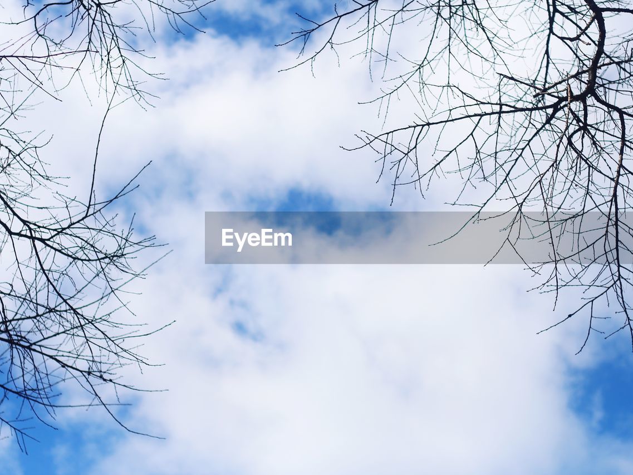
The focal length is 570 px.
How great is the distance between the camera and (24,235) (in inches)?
124

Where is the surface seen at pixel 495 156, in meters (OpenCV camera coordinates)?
(1.05, -0.47, 3.34)

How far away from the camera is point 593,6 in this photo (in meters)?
3.33

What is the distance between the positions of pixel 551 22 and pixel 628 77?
0.56m

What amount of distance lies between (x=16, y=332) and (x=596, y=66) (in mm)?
3491

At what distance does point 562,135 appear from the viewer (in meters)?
3.27

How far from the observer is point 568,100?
10.6ft

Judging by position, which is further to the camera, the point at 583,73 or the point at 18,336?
the point at 583,73

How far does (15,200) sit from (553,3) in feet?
11.1

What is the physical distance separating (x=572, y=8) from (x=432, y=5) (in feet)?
2.76

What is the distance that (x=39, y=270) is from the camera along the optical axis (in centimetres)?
317

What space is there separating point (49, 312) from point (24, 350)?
22 centimetres

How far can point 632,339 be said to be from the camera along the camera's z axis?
3375 mm

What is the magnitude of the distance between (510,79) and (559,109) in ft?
1.23

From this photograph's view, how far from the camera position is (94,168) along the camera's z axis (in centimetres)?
284

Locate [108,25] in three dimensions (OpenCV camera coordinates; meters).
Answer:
(-1.29, -1.32, 3.53)

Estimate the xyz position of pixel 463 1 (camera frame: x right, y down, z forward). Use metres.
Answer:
(0.89, -1.43, 3.47)

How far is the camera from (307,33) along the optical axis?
3.51 metres

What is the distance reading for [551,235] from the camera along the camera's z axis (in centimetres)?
345

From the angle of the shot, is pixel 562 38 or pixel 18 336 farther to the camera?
pixel 562 38
